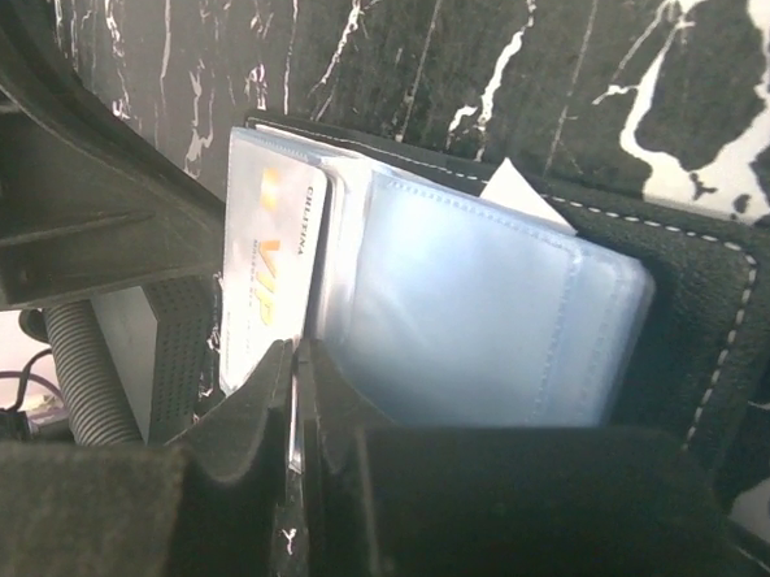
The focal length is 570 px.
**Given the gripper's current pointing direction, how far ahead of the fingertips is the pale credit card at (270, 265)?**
approx. 2.2 centimetres

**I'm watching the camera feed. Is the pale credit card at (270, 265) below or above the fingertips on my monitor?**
above

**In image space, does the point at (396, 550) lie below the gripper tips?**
yes

